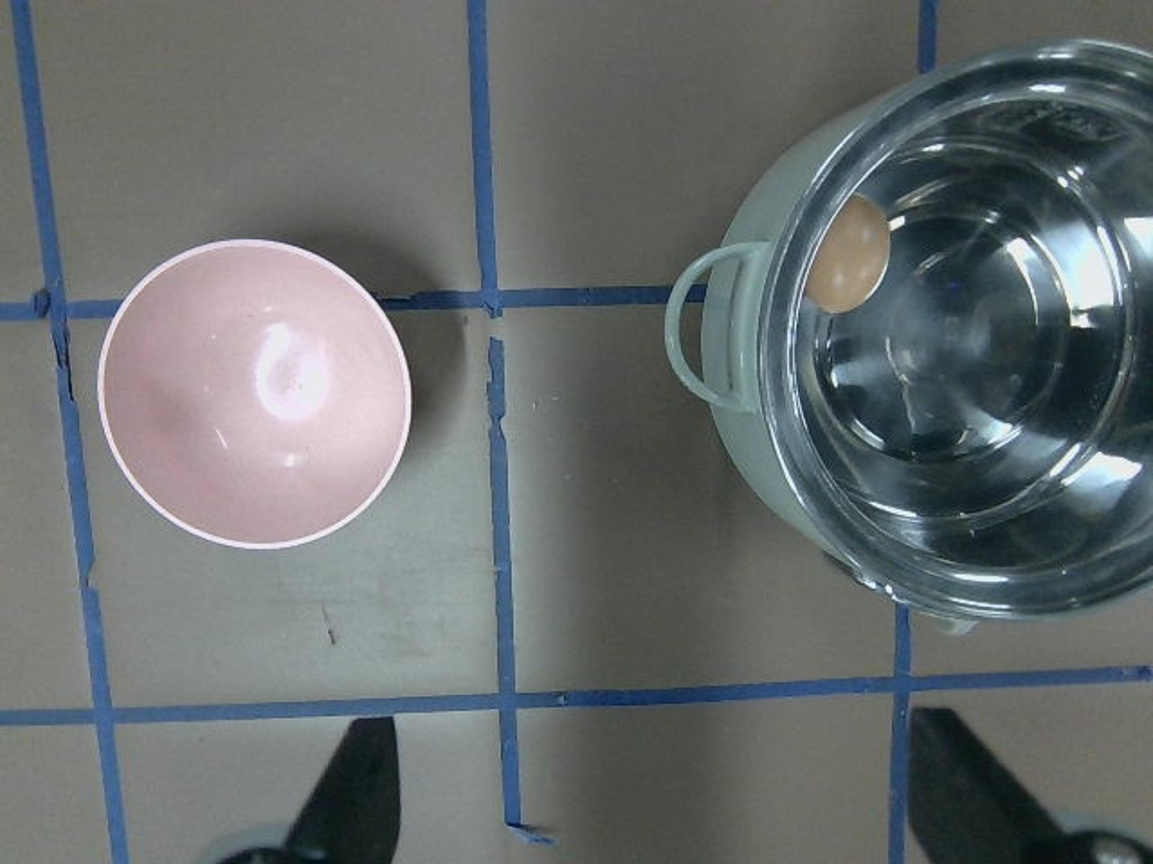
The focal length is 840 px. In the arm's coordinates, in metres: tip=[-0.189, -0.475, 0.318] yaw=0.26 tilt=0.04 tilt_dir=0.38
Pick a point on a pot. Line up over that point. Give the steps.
Pot: at (950, 431)
Going straight down, the gripper lands at: (584, 474)
Error right in the picture ≈ 0.194 m
Error up in the picture ≈ 0.024 m
Picture right, in the arm's axes = (cos(yaw), sin(yaw)) = (cos(0.26), sin(0.26)) = (0.966, 0.257)
Picture up, in the arm's axes = (-sin(yaw), cos(yaw)) = (-0.257, 0.966)
Move = error right × picture right + error up × picture up = 0.194 × (0.966, 0.257) + 0.024 × (-0.257, 0.966) = (0.181, 0.073) m
Goal = tip + move = (-0.189, -0.475) + (0.181, 0.073) = (-0.008, -0.402) m
Distance to move = √(0.181² + 0.073²) = 0.195 m
Lined up to begin with (within 0.02 m)? 0.195 ≥ 0.02, so no
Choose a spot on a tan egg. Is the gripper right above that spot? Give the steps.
Tan egg: at (851, 261)
Going straight down, the gripper lands at: (584, 474)
Error right in the picture ≈ 0.126 m
Error up in the picture ≈ 0.110 m
Picture right, in the arm's axes = (cos(yaw), sin(yaw)) = (cos(0.26), sin(0.26)) = (0.966, 0.257)
Picture up, in the arm's axes = (-sin(yaw), cos(yaw)) = (-0.257, 0.966)
Move = error right × picture right + error up × picture up = 0.126 × (0.966, 0.257) + 0.110 × (-0.257, 0.966) = (0.093, 0.139) m
Goal = tip + move = (-0.189, -0.475) + (0.093, 0.139) = (-0.096, -0.336) m
Distance to move = √(0.093² + 0.139²) = 0.167 m
Lined up (within 0.02 m)? 0.167 ≥ 0.02, so no
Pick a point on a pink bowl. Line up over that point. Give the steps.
Pink bowl: at (254, 387)
Going straight down, the gripper lands at: (584, 474)
Error right in the picture ≈ -0.181 m
Error up in the picture ≈ 0.054 m
Picture right, in the arm's axes = (cos(yaw), sin(yaw)) = (cos(0.26), sin(0.26)) = (0.966, 0.257)
Picture up, in the arm's axes = (-sin(yaw), cos(yaw)) = (-0.257, 0.966)
Move = error right × picture right + error up × picture up = -0.181 × (0.966, 0.257) + 0.054 × (-0.257, 0.966) = (-0.189, 0.006) m
Goal = tip + move = (-0.189, -0.475) + (-0.189, 0.006) = (-0.378, -0.469) m
Distance to move = √((-0.189)² + 0.006²) = 0.189 m
Lined up to begin with (within 0.02 m)? 0.189 ≥ 0.02, so no
